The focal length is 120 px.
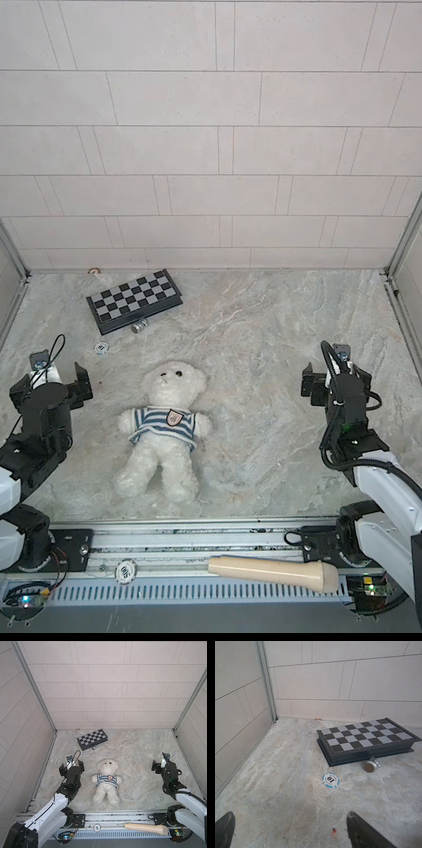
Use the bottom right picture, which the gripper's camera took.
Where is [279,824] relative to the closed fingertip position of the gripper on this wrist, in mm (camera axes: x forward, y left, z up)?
(131, 55, -98)

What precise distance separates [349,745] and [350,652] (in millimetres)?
291

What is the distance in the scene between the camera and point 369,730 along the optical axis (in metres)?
0.417

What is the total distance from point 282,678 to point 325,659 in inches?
7.06

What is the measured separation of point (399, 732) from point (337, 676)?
0.882 feet

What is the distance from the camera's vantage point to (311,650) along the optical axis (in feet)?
1.405

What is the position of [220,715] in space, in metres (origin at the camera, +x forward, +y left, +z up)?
(0.300, 0.298, 0.086)

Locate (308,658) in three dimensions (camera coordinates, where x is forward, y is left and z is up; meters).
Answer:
(0.443, 0.041, 0.292)

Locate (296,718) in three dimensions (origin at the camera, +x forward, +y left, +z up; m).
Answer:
(0.586, 0.116, 0.124)

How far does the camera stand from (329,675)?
468mm

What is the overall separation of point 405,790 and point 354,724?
0.699 ft

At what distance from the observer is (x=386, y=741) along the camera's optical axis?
375 millimetres

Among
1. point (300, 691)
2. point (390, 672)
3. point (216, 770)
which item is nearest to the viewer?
point (216, 770)

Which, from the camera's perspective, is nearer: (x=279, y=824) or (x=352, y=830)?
(x=352, y=830)

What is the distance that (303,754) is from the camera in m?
0.374

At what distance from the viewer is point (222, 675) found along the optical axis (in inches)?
11.56

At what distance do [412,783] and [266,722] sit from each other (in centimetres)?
54.8

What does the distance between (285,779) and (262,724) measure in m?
0.328

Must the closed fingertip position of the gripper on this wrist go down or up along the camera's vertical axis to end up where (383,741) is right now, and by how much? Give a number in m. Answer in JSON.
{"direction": "up", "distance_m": 0.062}

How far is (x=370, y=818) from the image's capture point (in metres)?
0.252

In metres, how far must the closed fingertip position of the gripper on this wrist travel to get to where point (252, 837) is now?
0.186

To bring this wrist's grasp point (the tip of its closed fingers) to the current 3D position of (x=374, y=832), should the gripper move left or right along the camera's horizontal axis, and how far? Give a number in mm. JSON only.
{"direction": "right", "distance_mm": 55}

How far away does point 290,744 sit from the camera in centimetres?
40.3

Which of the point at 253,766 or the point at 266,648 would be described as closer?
the point at 253,766

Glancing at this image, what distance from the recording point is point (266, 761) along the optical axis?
1.108 feet

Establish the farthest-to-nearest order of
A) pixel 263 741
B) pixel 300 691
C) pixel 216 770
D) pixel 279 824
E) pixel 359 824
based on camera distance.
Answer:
1. pixel 300 691
2. pixel 263 741
3. pixel 216 770
4. pixel 279 824
5. pixel 359 824
